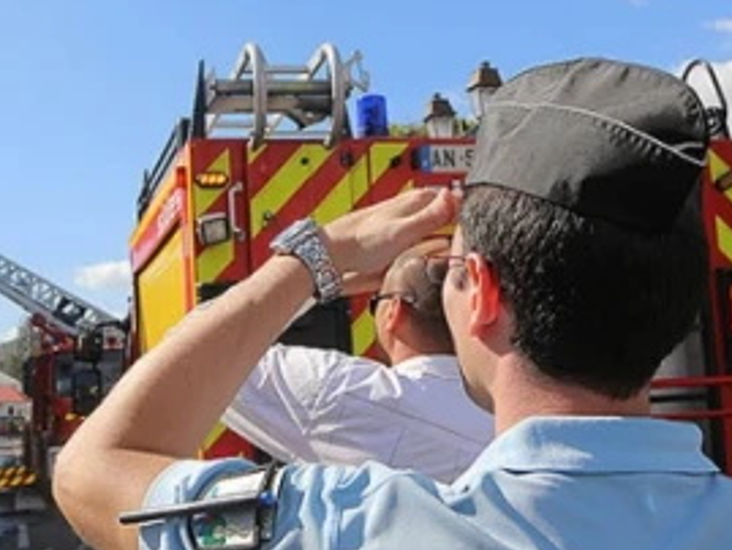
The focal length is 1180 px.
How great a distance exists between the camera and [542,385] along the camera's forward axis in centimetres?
122

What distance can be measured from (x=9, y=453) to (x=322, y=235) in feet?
168

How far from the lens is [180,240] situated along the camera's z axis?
17.0 ft

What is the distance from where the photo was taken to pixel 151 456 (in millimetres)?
1265

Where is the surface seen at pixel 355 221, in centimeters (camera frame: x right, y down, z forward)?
(-2, -8, 175)

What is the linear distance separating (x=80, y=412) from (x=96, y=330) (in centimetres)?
297

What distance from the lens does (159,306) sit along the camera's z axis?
19.4 feet

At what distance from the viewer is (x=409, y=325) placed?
2.57 m

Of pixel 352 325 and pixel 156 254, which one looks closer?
pixel 352 325

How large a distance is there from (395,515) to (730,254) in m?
4.43

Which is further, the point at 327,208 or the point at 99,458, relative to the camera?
the point at 327,208

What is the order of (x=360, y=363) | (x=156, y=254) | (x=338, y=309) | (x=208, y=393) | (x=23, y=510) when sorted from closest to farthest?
(x=208, y=393) < (x=360, y=363) < (x=338, y=309) < (x=156, y=254) < (x=23, y=510)

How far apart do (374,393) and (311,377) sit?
133mm

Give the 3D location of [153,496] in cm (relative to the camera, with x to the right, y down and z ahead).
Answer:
(-21, 22, 118)

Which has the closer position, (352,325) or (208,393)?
(208,393)

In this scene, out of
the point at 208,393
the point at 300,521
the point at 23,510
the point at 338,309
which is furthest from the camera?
the point at 23,510

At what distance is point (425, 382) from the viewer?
8.28 feet

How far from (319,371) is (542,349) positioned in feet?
4.24

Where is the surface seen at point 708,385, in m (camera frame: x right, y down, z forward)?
(1.29, 0.42, 4.68)

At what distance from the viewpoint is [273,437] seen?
2.40m

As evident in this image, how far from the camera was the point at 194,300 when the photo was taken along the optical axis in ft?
15.9

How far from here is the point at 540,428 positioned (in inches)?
44.9

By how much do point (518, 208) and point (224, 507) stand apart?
42 centimetres
